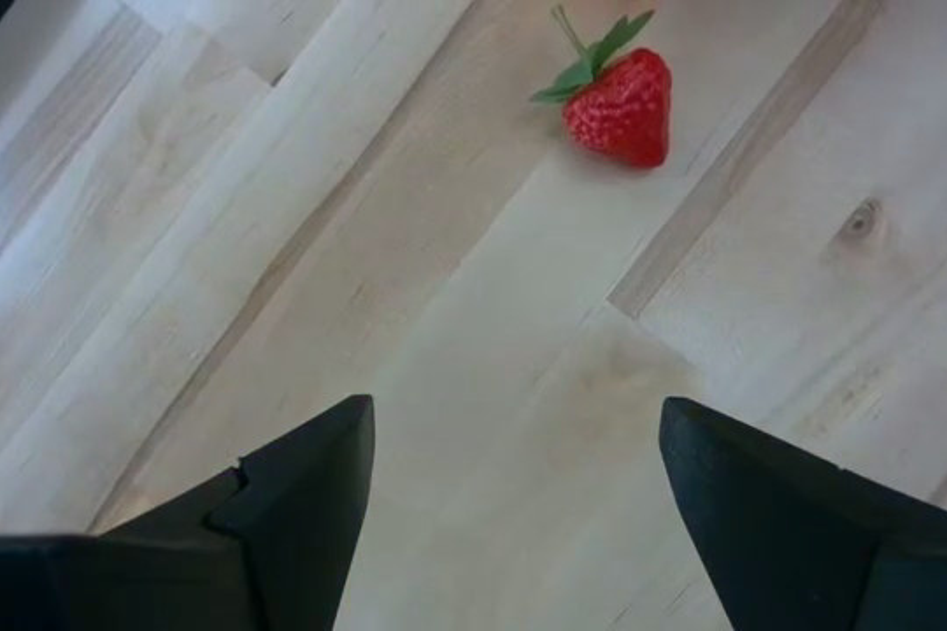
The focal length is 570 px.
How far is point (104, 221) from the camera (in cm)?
19.8
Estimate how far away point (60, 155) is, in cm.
19.9
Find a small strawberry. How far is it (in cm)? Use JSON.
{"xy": [612, 95], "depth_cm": 15.8}
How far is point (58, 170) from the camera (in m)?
0.199
